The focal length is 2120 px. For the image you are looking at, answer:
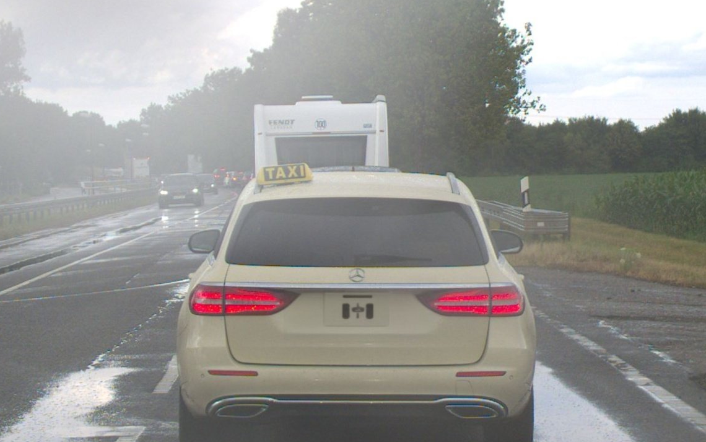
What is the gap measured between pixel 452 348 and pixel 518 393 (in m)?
0.38

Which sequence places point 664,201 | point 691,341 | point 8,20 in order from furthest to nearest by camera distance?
point 664,201
point 8,20
point 691,341

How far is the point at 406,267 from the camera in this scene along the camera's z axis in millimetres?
10025

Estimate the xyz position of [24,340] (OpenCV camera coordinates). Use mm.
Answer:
(-2935, 1059, 18910)

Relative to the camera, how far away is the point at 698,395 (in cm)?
1423

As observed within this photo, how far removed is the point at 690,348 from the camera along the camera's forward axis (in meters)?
18.0

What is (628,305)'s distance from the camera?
23.3m

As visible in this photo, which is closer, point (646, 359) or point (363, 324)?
point (363, 324)

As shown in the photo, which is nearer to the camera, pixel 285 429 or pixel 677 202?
pixel 285 429

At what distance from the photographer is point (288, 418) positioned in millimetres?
9928

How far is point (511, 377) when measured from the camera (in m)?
10.1

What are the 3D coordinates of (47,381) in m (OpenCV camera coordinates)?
(-2.23, 1.17, 15.50)

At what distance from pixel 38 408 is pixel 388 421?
4607mm

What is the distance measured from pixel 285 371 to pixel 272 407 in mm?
184

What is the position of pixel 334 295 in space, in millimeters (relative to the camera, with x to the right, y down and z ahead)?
(-88, 351, 10071)

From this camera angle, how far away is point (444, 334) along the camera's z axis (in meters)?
10.1

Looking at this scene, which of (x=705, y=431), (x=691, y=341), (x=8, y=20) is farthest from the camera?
(x=8, y=20)

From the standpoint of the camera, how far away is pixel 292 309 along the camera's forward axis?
10.1 m

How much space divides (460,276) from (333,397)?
0.82 meters

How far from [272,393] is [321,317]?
0.43 meters

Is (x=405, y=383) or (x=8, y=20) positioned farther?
(x=8, y=20)

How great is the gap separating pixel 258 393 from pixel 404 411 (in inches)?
27.4

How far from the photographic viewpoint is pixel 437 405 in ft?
32.8
